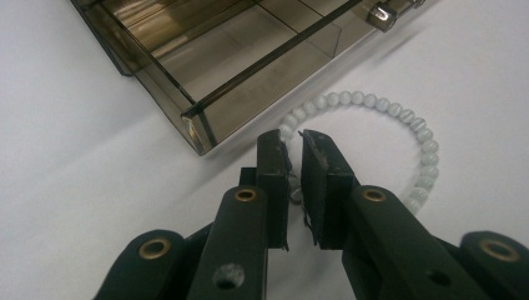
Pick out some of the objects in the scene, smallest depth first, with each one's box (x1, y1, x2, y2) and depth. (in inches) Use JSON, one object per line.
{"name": "white beaded bracelet", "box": [278, 91, 439, 214], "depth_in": 4.1}
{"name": "transparent brown plastic box", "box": [71, 0, 373, 155], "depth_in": 5.4}

